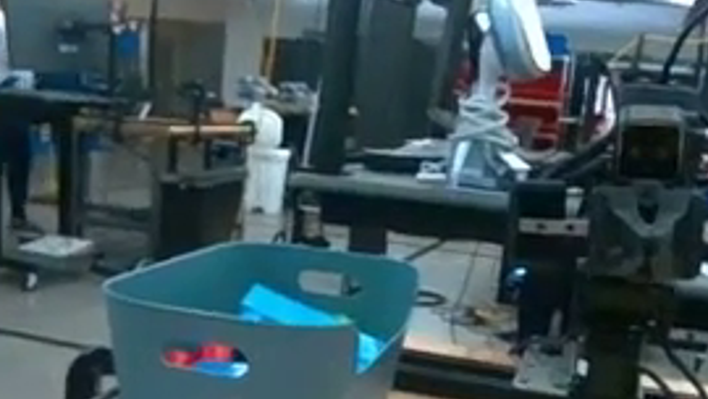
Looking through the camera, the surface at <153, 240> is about 481 cm away.
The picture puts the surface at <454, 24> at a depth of 129 cm.
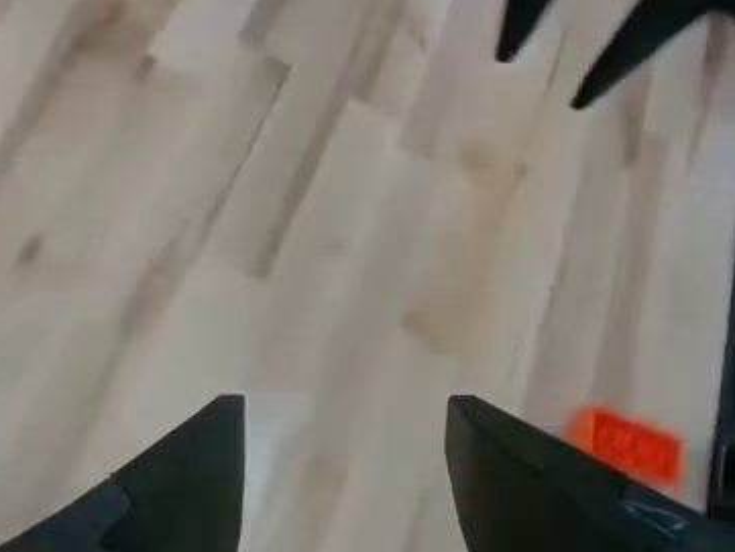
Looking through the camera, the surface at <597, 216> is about 51 cm away.
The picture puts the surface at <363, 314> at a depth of 41 cm.
